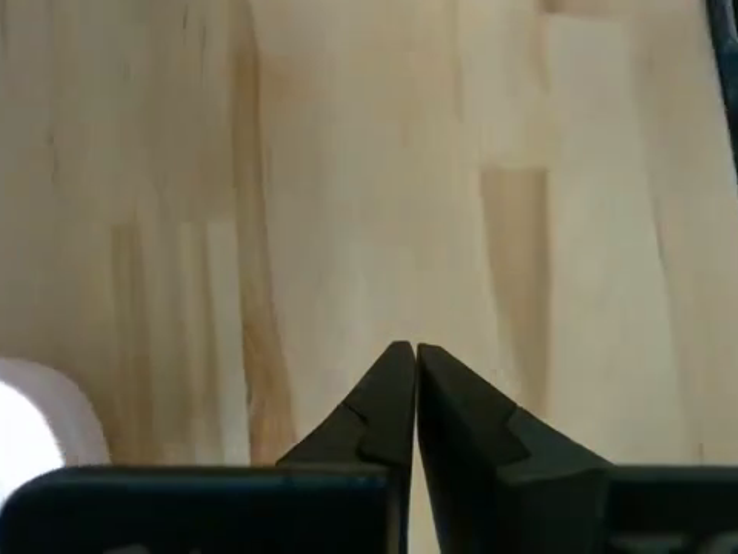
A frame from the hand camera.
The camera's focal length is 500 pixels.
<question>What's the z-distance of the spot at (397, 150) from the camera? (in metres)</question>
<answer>0.192</answer>
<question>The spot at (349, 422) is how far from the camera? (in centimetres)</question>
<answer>6.8</answer>
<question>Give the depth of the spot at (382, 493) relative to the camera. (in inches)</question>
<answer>1.4</answer>
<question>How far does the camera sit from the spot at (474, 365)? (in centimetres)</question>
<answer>18.6</answer>
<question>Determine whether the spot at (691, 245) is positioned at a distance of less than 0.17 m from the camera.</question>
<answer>No</answer>
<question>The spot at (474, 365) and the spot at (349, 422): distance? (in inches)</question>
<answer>5.0</answer>
